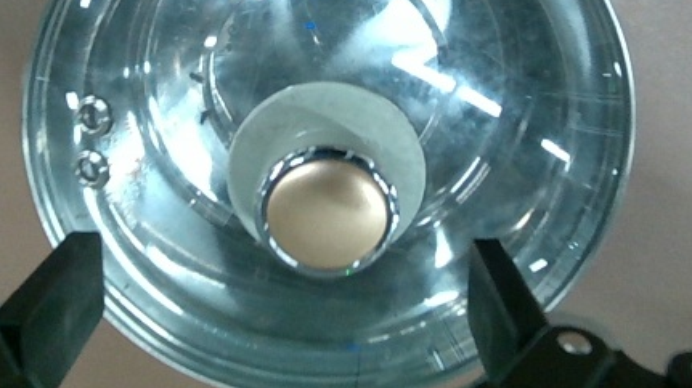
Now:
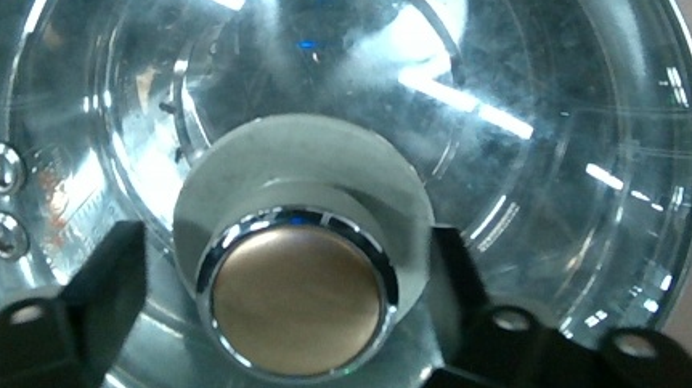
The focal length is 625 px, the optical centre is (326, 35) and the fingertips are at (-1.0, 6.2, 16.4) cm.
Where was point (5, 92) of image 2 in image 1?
[83, 58]
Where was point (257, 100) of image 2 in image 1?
[273, 73]
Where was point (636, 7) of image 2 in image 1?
[585, 12]
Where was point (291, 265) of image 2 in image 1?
[325, 187]
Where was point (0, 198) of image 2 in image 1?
[88, 138]
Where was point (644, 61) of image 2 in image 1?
[589, 55]
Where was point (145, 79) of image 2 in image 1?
[178, 52]
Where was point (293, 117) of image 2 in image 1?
[324, 84]
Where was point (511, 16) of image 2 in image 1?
[490, 15]
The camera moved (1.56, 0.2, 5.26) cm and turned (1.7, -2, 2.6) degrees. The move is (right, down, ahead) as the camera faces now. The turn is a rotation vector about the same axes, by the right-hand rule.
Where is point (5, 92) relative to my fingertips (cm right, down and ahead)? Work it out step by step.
In image 1: (83, 58)
Lens distortion: small
Without the rotation = (83, 58) rotated by (-1.7, 2, -2.6) degrees = (109, 87)
Disparity in x = 109 − 5 = 104 px
Pixels from centre = 109 − 326 = -217 px
Depth = (focal length × move right − pixels from centre × move ahead) / disparity = (625 × 1.56 − (-217) × 5.26) / 104 = (975 − (-1141.42)) / 104 = 2116.42 / 104 = 20.4 cm
Right of the camera = (x − centre x) × depth / focal length = (5 − 326) × 20.4 / 625 = -10.5 cm
Down from the camera = (y − centre y) × depth / focal length = (92 − 35) × 20.4 / 625 = 1.9 cm
From the fingertips = (right, down, depth) − fingertips = (-10.5, 1.9, 20.4) − (-1.0, 6.2, 16.4) = (-9.5, -4.3, 4.0) cm
Would the fingertips close on that exact spot? no
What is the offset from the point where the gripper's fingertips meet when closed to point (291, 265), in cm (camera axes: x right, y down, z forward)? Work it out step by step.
In image 1: (325, 187)
Lens distortion: small
Without the rotation = (325, 187) rotated by (-1.7, 2, -2.6) degrees = (354, 206)
Disparity in x = 354 − 291 = 63 px
Pixels from centre = 354 − 326 = 28 px
Depth = (focal length × move right − pixels from centre × move ahead) / disparity = (625 × 1.56 − 28 × 5.26) / 63 = (975 − 147.28) / 63 = 827.72 / 63 = 13.1 cm
Right of the camera = (x − centre x) × depth / focal length = (291 − 326) × 13.1 / 625 = -0.7 cm
Down from the camera = (y − centre y) × depth / focal length = (265 − 35) × 13.1 / 625 = 4.8 cm
From the fingertips = (right, down, depth) − fingertips = (-0.7, 4.8, 13.1) − (-1.0, 6.2, 16.4) = (0.3, -1.4, -3.3) cm
Would the fingertips close on that exact spot? maybe
